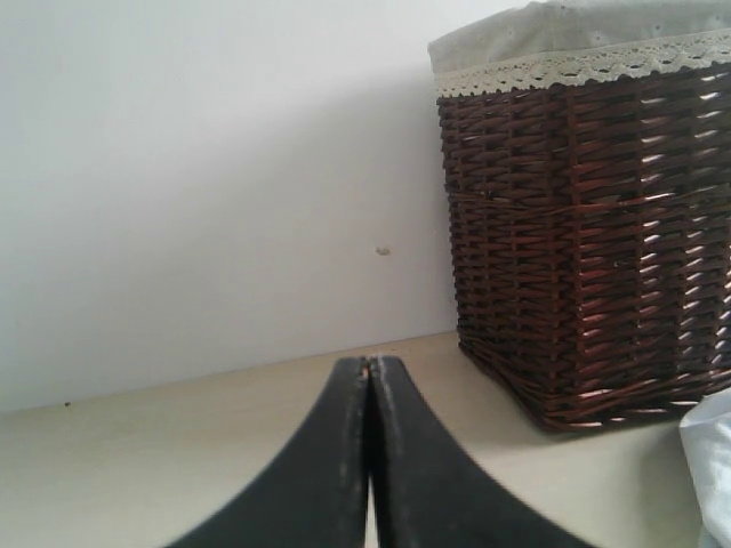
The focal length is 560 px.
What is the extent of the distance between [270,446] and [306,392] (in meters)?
0.101

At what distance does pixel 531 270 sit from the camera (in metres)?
0.489

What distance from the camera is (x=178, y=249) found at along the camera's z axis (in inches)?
25.87

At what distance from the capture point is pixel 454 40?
0.541 metres

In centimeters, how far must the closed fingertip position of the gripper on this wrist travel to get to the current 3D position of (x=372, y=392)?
2.2

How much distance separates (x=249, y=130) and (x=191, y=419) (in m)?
0.323

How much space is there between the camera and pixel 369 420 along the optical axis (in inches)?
3.79

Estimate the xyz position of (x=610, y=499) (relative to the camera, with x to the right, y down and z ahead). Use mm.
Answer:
(184, 187, 424)

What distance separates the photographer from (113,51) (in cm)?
59.6

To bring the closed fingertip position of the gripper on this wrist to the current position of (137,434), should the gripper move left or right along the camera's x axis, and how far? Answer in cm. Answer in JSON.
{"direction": "left", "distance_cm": 23.6}

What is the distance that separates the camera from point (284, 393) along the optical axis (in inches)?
24.99

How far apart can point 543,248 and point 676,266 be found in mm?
108

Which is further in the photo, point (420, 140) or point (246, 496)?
point (420, 140)

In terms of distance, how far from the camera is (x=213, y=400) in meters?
0.639

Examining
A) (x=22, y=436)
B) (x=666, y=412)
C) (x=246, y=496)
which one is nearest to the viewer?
(x=246, y=496)

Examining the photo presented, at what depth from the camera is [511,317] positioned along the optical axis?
1.762 feet

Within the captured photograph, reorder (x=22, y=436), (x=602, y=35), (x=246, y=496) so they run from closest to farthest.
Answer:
1. (x=246, y=496)
2. (x=602, y=35)
3. (x=22, y=436)

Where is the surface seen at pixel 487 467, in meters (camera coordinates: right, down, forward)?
(0.103, 0.183, 0.474)

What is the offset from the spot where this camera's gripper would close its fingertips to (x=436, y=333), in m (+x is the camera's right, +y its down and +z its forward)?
(0.095, 0.081, 0.622)

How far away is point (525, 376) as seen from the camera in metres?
0.527

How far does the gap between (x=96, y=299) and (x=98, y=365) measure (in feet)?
0.273

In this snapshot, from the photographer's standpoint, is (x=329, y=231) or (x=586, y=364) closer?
(x=586, y=364)

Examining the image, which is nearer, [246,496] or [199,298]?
[246,496]

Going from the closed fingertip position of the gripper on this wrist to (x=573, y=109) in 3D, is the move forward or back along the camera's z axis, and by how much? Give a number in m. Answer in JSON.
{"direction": "forward", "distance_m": 0.304}

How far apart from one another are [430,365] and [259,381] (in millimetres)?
202

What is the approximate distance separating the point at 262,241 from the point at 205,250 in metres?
0.067

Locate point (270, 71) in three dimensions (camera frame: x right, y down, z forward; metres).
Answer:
(-0.104, -0.197, 0.627)
